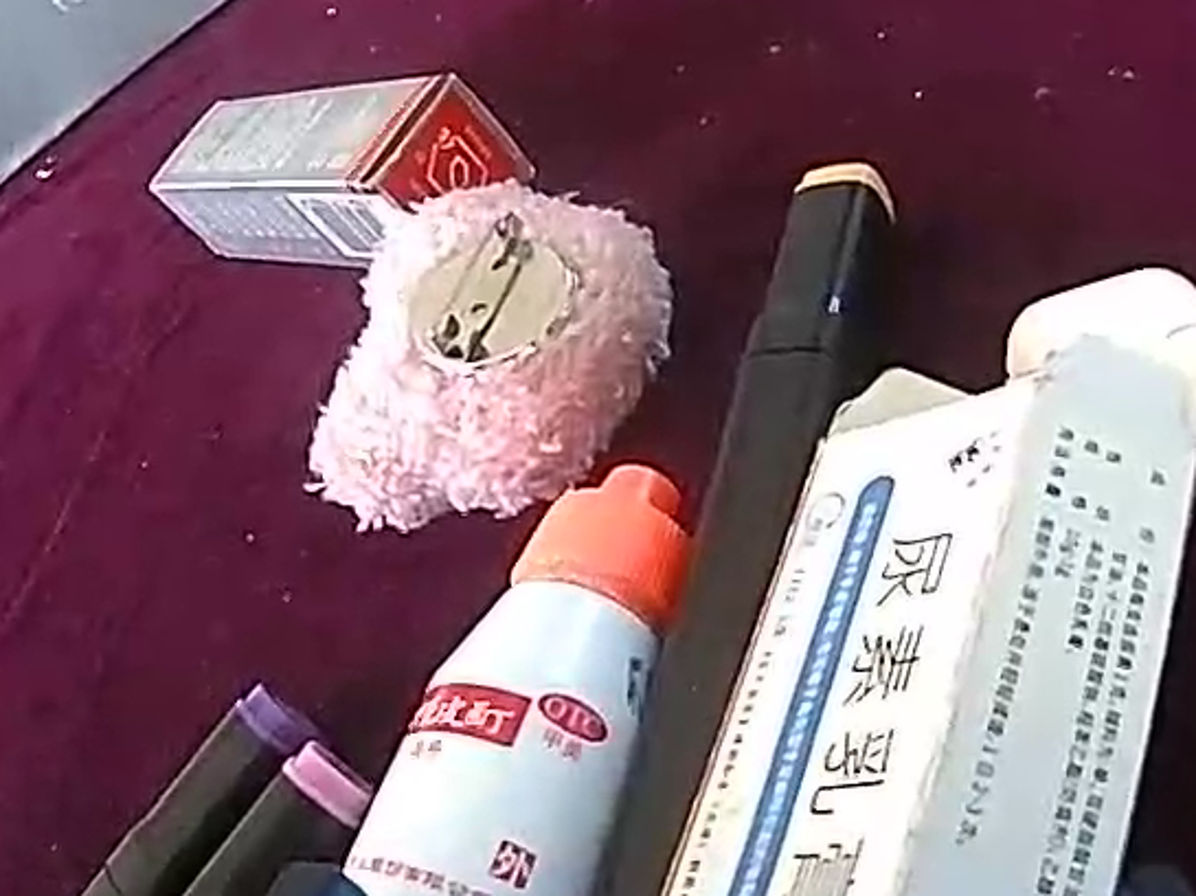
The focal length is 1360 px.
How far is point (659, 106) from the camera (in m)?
0.24
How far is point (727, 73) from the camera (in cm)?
23.4
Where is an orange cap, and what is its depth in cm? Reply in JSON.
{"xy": [606, 541], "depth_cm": 15.7}
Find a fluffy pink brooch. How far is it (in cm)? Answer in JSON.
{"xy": [499, 383], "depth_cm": 17.9}
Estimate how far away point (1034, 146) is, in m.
0.18
